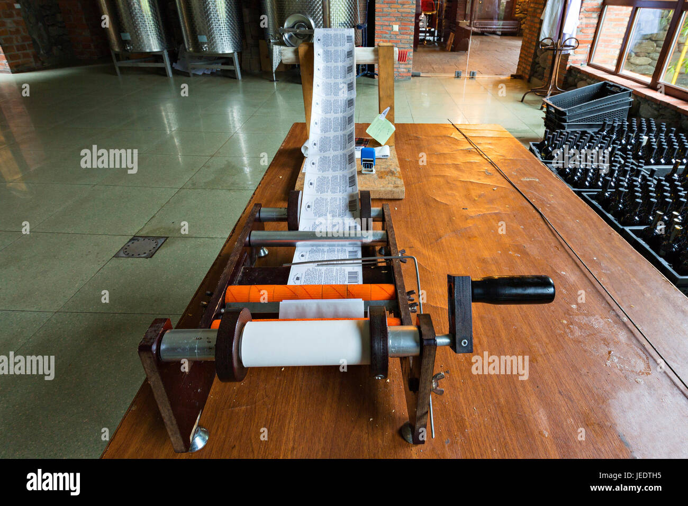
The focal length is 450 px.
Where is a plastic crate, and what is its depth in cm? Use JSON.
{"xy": [586, 98], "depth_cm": 251.9}
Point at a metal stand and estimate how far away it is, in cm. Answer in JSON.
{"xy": [142, 61], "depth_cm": 472.9}
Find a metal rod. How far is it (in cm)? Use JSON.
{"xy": [207, 341], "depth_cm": 50.2}
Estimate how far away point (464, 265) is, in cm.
85.0
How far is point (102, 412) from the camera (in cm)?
103.5
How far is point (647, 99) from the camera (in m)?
2.594
